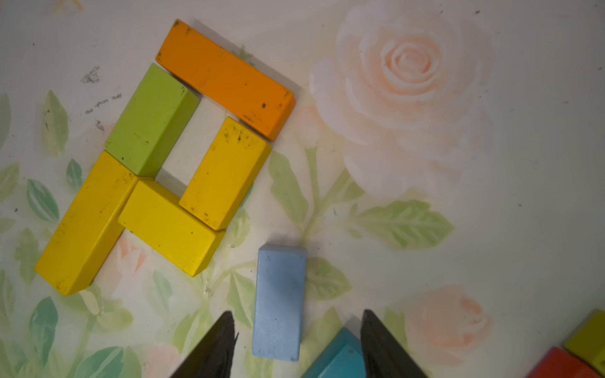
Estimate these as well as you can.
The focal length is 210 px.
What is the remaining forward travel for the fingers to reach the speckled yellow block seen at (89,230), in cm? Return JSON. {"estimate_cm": 5.2}
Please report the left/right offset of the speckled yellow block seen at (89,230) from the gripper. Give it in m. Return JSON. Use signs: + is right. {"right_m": -0.139}
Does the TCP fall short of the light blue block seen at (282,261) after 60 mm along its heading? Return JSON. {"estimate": false}
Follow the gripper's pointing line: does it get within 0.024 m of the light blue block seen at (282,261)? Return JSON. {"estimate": true}
